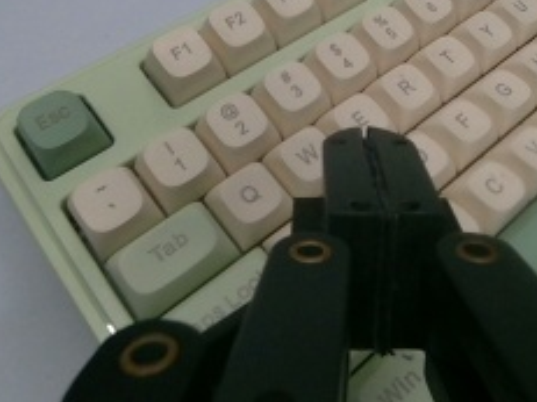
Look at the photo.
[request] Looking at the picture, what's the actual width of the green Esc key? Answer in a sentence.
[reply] A gripper closing on the green Esc key needs an opening of about 1.9 cm.
